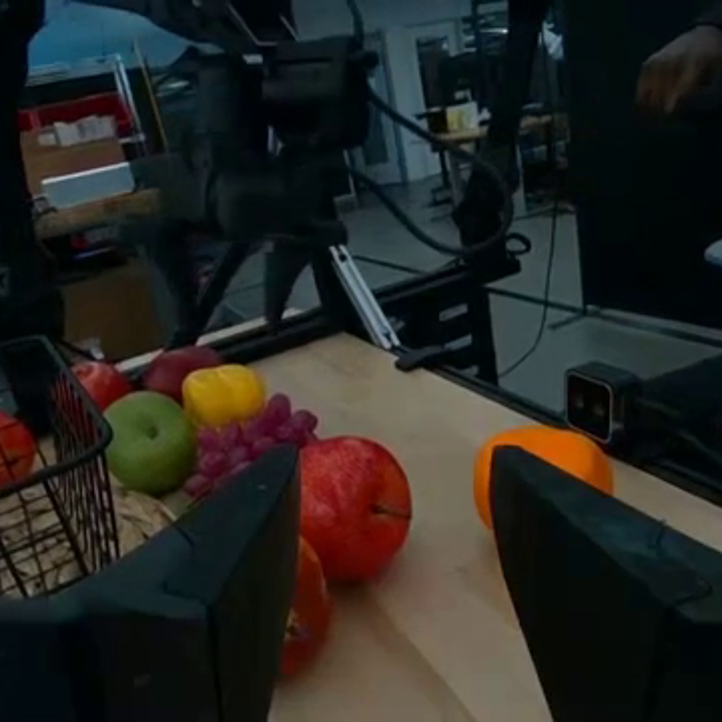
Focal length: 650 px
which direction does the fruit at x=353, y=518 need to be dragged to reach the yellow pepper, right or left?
Left
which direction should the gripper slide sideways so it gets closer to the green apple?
Left
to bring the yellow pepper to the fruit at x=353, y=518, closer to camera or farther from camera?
Closer
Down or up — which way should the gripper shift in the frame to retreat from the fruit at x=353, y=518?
Up
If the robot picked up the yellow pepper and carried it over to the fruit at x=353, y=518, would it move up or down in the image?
Down
